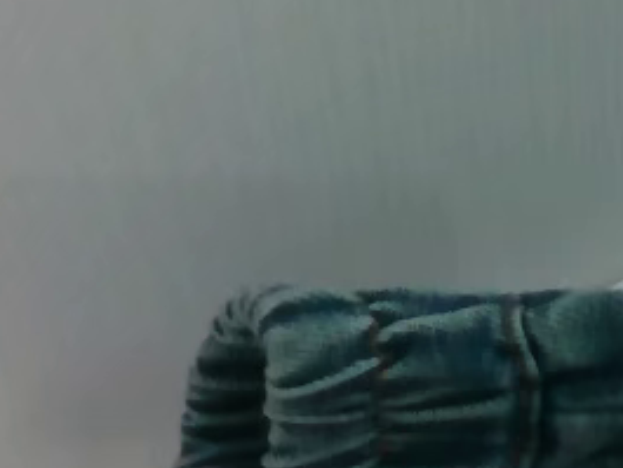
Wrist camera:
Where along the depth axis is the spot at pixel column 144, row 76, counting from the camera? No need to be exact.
about 25 centimetres
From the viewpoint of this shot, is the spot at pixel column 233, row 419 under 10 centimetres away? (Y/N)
N
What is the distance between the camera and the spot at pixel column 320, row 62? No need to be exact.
about 26 centimetres
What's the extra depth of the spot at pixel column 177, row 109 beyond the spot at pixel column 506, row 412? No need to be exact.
about 4 centimetres
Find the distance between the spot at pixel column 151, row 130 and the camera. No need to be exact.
about 26 centimetres
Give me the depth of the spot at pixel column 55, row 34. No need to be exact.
about 24 centimetres
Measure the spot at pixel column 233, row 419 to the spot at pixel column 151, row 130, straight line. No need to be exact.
about 6 centimetres
